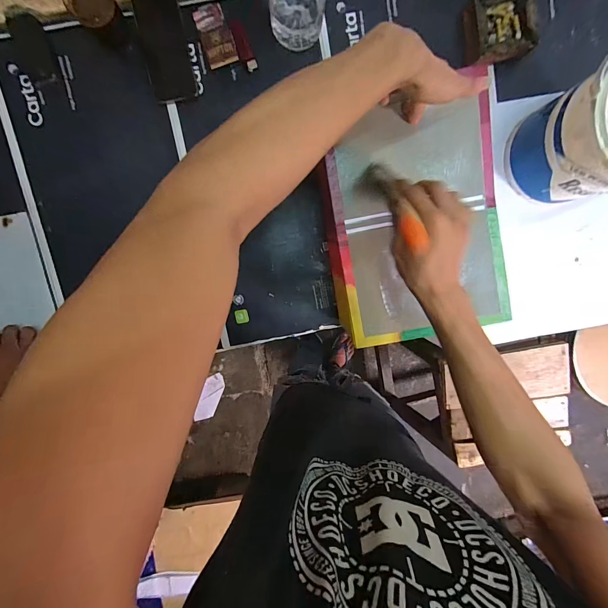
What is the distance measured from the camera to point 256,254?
0.59m

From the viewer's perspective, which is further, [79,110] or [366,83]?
[79,110]

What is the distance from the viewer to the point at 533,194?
0.57 m

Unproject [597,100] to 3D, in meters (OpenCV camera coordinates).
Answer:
(0.377, -0.261, 0.402)

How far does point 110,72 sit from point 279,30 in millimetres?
312

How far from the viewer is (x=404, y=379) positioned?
5.002 feet

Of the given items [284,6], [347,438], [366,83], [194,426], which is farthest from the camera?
[194,426]

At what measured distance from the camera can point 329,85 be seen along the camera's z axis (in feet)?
0.77

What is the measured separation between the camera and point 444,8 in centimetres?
58.7

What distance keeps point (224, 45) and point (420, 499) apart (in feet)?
2.40

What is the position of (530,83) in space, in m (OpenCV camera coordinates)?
(0.411, -0.400, 0.568)

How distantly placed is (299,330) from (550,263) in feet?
1.79

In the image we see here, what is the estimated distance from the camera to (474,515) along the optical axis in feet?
1.00

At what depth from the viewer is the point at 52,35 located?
0.56m

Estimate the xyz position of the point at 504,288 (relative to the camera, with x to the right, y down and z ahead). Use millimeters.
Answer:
(298, -23, 467)

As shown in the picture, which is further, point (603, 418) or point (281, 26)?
point (603, 418)

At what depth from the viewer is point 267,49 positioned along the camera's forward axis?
1.823 ft

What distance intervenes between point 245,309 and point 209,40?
480 mm

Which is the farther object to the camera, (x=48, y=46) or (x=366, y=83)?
(x=48, y=46)

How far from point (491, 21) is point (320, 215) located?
1.422 ft

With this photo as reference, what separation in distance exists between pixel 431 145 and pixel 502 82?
0.29 metres

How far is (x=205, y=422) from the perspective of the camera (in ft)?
4.99

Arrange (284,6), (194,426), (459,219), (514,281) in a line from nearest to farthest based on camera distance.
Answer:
(459,219) → (284,6) → (514,281) → (194,426)
